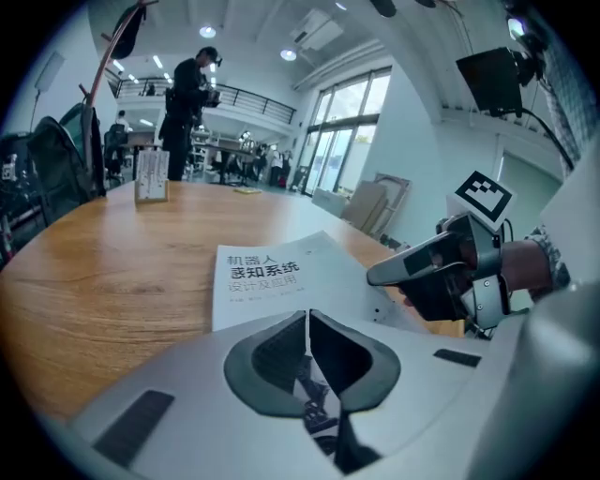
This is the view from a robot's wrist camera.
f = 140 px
The surface at [269, 261] is at a depth of 0.20 m.
In this image, the depth of the surface at [393, 239] is roughly 2.25 m.
Between the surface at [328, 138] and the surface at [230, 287], the one more in the foreground is the surface at [230, 287].
From the camera's viewpoint, the closer of the surface at [260, 296] and the surface at [377, 213] is the surface at [260, 296].
The range from the camera to the surface at [198, 135] is 3.80 m.
